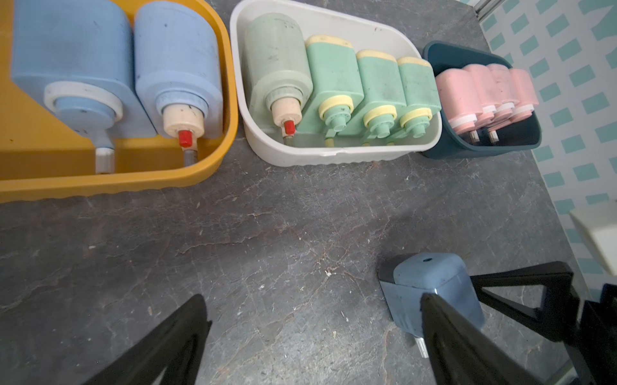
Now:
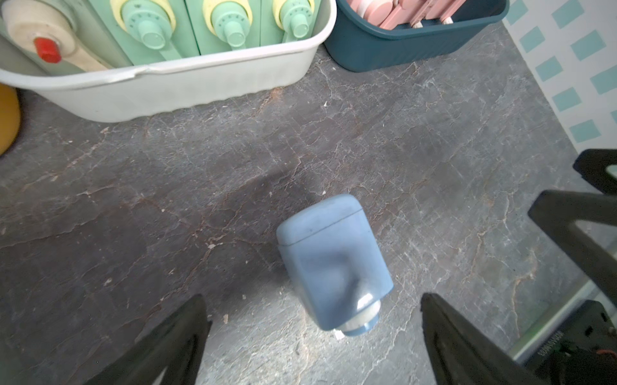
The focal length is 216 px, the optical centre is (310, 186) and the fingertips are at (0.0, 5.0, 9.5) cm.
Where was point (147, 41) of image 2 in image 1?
[336, 128]
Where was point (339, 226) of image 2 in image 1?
[456, 279]
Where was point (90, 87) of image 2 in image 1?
[308, 156]
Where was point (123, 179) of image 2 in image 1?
[277, 209]
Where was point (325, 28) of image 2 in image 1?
[435, 138]
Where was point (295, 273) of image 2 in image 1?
[418, 310]
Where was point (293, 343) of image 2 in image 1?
[377, 365]
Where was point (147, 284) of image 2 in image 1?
[286, 294]
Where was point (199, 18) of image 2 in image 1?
[360, 115]
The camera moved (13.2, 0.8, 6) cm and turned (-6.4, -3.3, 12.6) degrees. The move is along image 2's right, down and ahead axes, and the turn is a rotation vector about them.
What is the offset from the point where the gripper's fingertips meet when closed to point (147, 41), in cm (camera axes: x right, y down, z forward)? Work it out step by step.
Same point in image 1: (336, 128)
Lens distortion: small
With the camera's turn undone = (336, 128) rotated by (6.4, 3.3, -12.6) degrees = (333, 95)
Parallax in x = 333 - 147 = 186 px
Pixels from centre = 333 - 310 = 23 px
Depth = (focal length × move right - pixels from centre × move ahead) / parallax = (216 × 13.2 - 23 × 6) / 186 = (2851.2 - 138) / 186 = 2713.2 / 186 = 14.6 cm
Right of the camera ≈ -11.1 cm
Down from the camera ≈ -9.2 cm
From the fingertips = (right, down, depth) - fingertips = (-11.1, -9.2, 14.6) - (0.0, 5.0, 9.5) = (-11.1, -14.2, 5.1) cm
Would closing now pinch that exact spot? no
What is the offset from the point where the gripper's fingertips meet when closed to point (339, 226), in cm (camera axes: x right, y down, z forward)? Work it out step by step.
Same point in image 1: (456, 279)
Lens distortion: small
With the camera's turn undone = (456, 279) rotated by (6.4, 3.3, -12.6) degrees = (484, 220)
Parallax in x = 484 - 339 = 145 px
Pixels from centre = 484 - 310 = 174 px
Depth = (focal length × move right - pixels from centre × move ahead) / parallax = (216 × 13.2 - 174 × 6) / 145 = (2851.2 - 1044) / 145 = 1807.2 / 145 = 12.5 cm
Right of the camera = (x - centre x) × depth / focal length = (339 - 310) × 12.5 / 216 = 1.7 cm
Down from the camera = (y - centre y) × depth / focal length = (226 - 186) × 12.5 / 216 = 2.3 cm
From the fingertips = (right, down, depth) - fingertips = (1.7, 2.3, 12.5) - (0.0, 5.0, 9.5) = (1.7, -2.7, 3.0) cm
Would closing now pinch that exact spot? no
